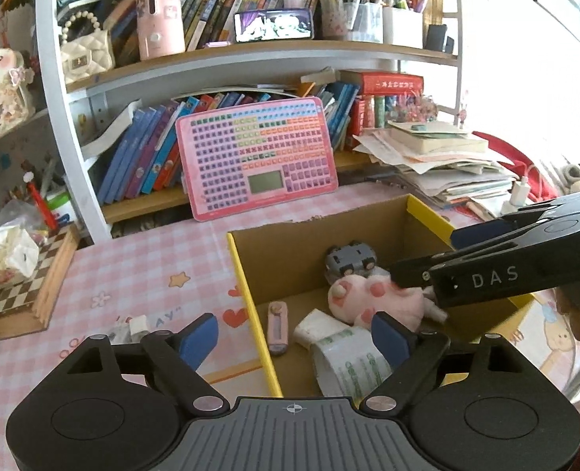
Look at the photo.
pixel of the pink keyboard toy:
(x=255, y=159)
